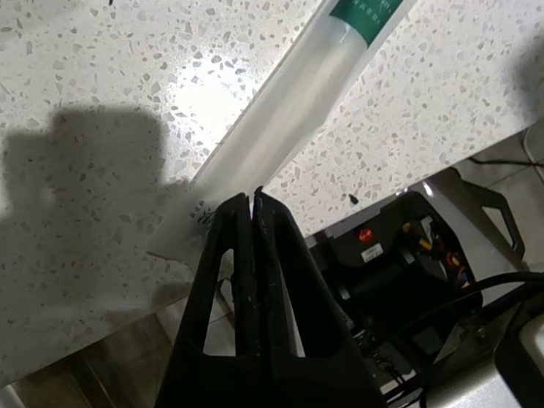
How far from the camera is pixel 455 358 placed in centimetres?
34.4

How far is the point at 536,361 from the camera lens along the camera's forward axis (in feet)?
1.04

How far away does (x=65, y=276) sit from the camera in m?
0.22

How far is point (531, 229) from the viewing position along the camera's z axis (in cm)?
133.8

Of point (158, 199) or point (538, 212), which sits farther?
point (538, 212)

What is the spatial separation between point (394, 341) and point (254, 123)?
87.1 centimetres

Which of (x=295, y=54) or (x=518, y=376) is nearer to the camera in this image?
(x=295, y=54)

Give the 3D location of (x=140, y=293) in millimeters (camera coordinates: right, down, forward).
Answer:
(-66, 45, 228)

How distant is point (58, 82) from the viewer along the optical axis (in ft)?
0.68

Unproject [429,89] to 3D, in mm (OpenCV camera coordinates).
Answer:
(75, -55, 248)

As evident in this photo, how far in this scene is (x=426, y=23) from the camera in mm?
243

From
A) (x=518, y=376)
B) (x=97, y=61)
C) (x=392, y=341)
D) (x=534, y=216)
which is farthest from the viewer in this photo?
(x=534, y=216)

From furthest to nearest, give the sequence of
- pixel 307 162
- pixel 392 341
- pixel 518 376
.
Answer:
1. pixel 392 341
2. pixel 518 376
3. pixel 307 162

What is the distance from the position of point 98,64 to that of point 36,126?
0.04 meters

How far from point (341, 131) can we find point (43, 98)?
0.14 metres

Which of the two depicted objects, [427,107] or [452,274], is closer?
[427,107]

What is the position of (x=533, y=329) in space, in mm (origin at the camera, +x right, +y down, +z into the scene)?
(167, 82, 325)

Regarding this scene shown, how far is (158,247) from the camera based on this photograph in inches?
8.63

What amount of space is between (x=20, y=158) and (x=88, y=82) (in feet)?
0.15

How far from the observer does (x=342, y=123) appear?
0.24m

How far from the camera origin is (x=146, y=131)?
0.717 feet

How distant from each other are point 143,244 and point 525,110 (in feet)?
0.67

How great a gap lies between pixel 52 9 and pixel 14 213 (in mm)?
93
